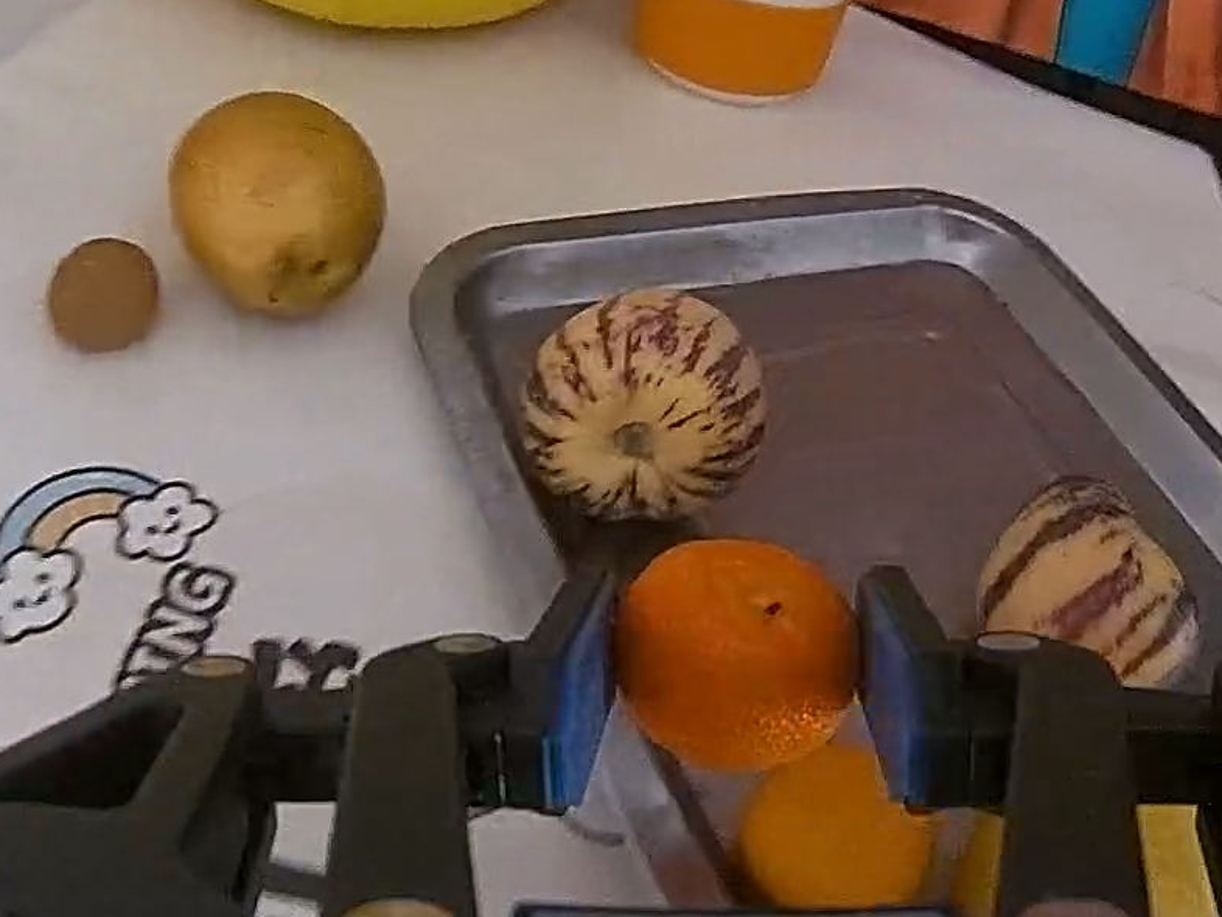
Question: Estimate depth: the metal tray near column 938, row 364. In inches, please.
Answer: 12.7in.

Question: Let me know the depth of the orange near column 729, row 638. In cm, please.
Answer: 13.3cm.

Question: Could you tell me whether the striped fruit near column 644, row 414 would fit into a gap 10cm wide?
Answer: Yes.

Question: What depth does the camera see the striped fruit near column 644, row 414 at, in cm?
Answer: 22.9cm.

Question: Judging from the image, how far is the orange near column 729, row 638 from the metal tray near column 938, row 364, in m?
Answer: 0.201m.

